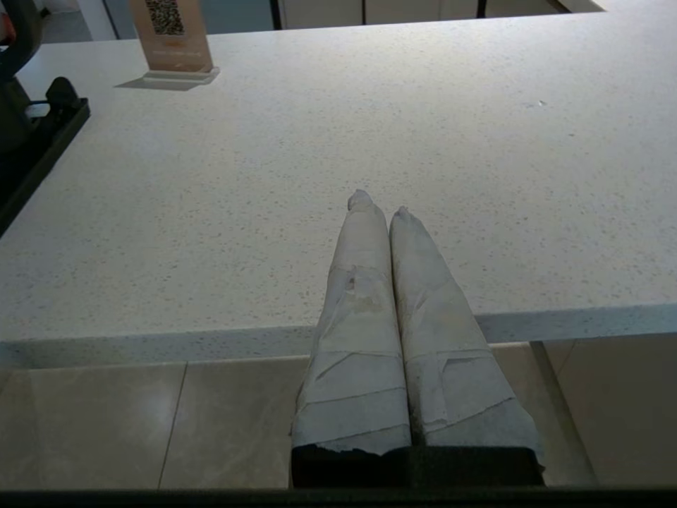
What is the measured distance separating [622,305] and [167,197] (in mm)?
413

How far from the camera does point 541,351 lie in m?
1.282

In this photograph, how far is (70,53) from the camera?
73.0cm

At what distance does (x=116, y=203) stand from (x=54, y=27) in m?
3.988

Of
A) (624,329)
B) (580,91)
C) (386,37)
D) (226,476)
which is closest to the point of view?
(624,329)

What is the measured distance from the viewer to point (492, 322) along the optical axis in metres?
0.347

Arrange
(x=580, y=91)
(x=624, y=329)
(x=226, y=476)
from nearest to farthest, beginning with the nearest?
(x=624, y=329) → (x=580, y=91) → (x=226, y=476)

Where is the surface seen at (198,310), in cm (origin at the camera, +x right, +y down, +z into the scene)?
(-10.8, 4.3, 35.2)

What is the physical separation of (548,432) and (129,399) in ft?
3.615

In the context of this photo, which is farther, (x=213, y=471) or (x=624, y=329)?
(x=213, y=471)

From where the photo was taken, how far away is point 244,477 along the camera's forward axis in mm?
1086

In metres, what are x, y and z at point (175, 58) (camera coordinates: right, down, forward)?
(-0.229, -0.273, 0.643)

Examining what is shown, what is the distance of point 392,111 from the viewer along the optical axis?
21.83 inches

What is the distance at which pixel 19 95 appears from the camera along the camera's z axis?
487 millimetres

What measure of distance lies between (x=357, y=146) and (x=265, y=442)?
0.889 meters

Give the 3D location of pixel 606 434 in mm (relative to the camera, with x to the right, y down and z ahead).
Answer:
(582, 392, 970)

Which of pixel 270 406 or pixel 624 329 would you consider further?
pixel 270 406

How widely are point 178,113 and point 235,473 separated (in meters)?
0.873

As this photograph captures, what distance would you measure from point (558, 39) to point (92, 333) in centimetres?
72.1

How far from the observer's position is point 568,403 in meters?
1.125

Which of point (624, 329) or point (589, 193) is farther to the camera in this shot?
point (589, 193)

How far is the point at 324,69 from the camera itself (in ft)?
2.107

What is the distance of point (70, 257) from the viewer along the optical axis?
1.316 ft
